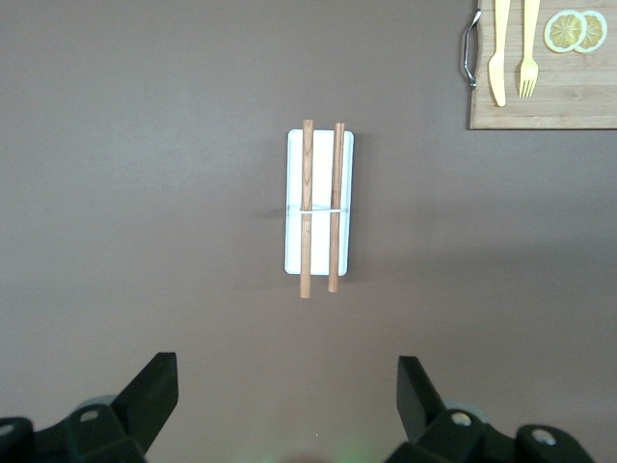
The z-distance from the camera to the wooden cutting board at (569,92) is 583 mm.
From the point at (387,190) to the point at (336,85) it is 188 mm.
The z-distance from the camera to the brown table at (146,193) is 630 mm.
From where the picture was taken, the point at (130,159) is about 621 mm away.
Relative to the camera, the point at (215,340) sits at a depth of 672 mm.
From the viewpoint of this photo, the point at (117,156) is 620 mm away.
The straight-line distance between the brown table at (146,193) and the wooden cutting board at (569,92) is 704 mm.
